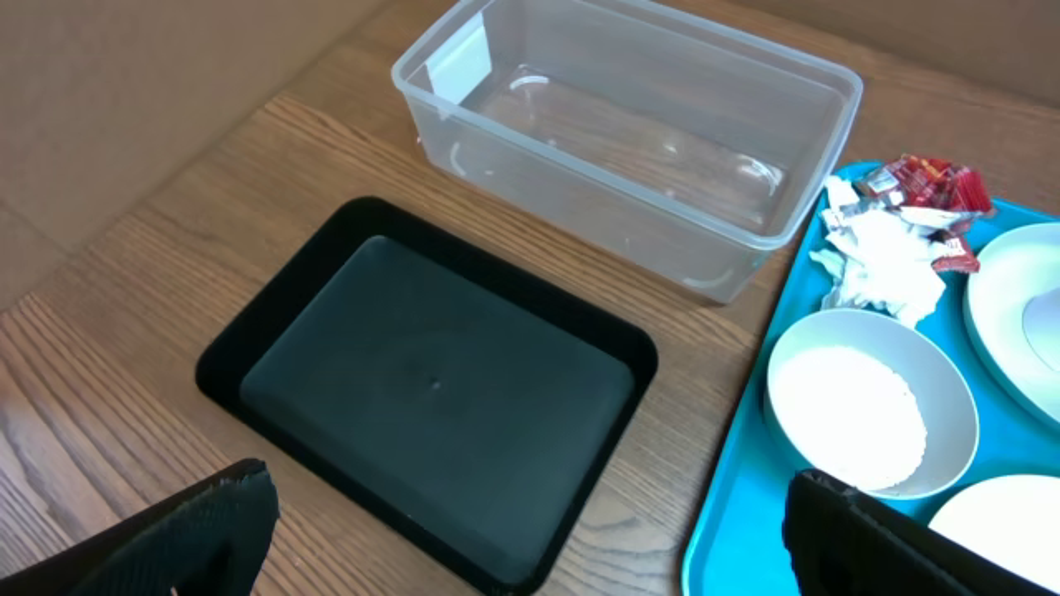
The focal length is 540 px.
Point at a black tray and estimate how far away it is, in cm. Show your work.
Location: (443, 381)
Opposite edges: (255, 298), (596, 479)
Apparent size = √((596 − 255)² + (479 − 298)²) = 386 px
Physical size ≈ 27.2 cm
Distance from the camera = focal length × physical size / apparent size = 540 × 27.2 / 386 = 38.1 cm
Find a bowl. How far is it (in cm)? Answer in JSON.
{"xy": [845, 328], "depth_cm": 36.2}
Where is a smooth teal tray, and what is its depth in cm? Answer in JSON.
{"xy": [737, 563], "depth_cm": 32.5}
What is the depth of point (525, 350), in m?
0.40
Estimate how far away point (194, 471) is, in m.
0.37
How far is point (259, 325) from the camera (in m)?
0.39
